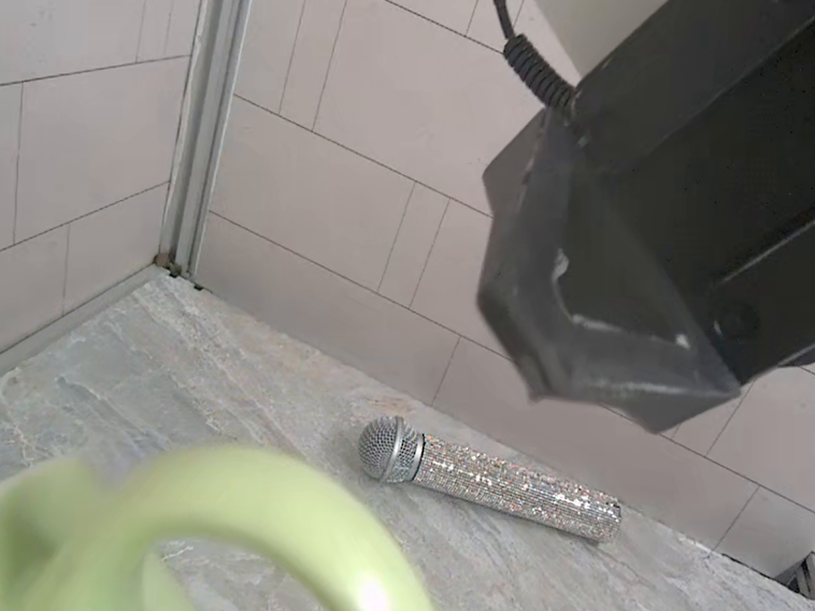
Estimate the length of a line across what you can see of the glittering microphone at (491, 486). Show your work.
Real size ~ 23.1 cm
Edge pixels: (360, 437), (614, 532)
Size in pixels = sqrt((614 - 360)**2 + (532 - 437)**2) = 271 px
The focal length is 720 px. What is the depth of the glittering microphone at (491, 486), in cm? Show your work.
Depth = focal length * real size / size in pixels = 720 * 23.1 / 271 = 61.4 cm
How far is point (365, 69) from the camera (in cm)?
65.5
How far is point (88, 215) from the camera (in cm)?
61.6
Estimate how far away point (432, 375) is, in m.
0.757
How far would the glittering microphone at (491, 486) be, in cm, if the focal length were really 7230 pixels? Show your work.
Depth = focal length * real size / size in pixels = 7230 * 23.1 / 271 = 616.3 cm
